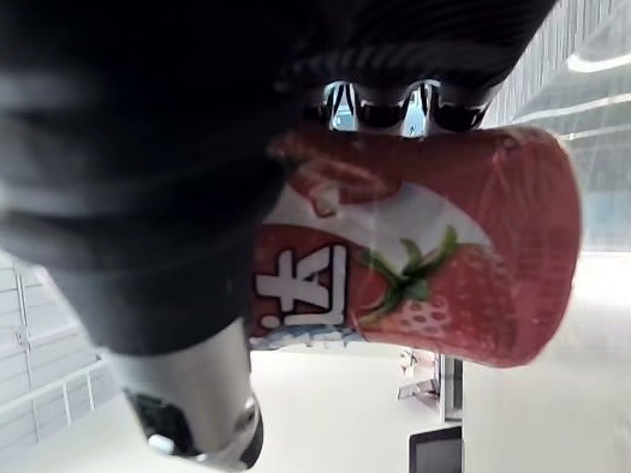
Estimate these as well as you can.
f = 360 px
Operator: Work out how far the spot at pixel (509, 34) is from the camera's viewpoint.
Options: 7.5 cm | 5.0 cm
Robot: 7.5 cm
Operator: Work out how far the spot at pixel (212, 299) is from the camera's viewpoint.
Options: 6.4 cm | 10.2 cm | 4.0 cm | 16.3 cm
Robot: 6.4 cm
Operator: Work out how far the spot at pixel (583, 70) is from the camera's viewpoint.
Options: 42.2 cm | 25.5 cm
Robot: 25.5 cm
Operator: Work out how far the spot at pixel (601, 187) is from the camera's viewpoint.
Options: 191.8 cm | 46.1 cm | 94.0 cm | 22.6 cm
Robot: 22.6 cm
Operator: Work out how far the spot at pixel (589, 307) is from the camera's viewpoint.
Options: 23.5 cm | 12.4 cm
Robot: 23.5 cm
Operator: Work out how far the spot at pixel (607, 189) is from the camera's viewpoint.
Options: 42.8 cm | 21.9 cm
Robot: 21.9 cm
